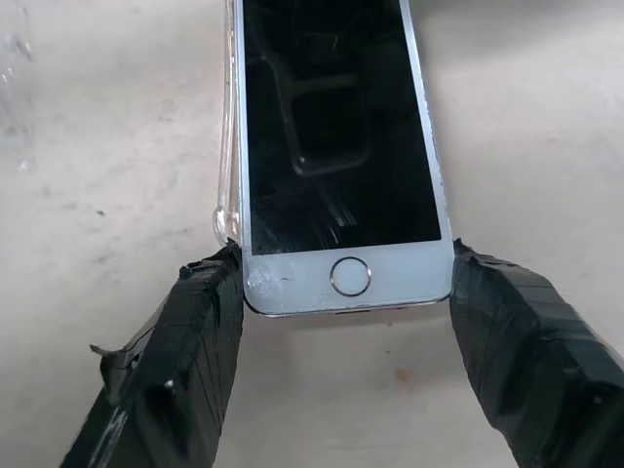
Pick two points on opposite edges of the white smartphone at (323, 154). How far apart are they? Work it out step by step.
Physical size ~ 5.5 cm
Edges: (240, 158), (435, 150)
Size in the image = sqrt((435 - 240)**2 + (158 - 150)**2) = 195 px
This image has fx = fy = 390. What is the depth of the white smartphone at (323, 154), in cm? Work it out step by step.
Depth = focal length * physical size / size in the image = 390 * 5.5 / 195 = 11.0 cm
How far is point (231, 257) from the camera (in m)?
0.10
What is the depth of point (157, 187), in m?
0.12
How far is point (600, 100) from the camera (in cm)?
12.4
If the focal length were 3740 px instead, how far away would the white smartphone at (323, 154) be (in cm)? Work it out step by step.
Depth = focal length * physical size / size in the image = 3740 * 5.5 / 195 = 105.5 cm
